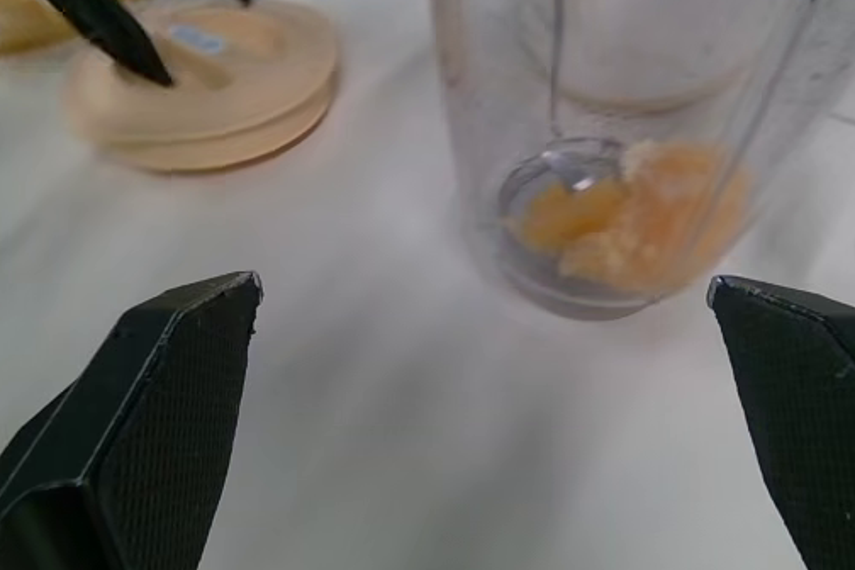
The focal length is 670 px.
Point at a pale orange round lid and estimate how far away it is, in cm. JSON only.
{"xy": [257, 68], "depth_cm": 32.2}
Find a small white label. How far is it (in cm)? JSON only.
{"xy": [184, 34], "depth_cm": 33.3}
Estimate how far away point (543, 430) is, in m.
0.219
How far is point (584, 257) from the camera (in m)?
0.232
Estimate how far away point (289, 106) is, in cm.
30.8
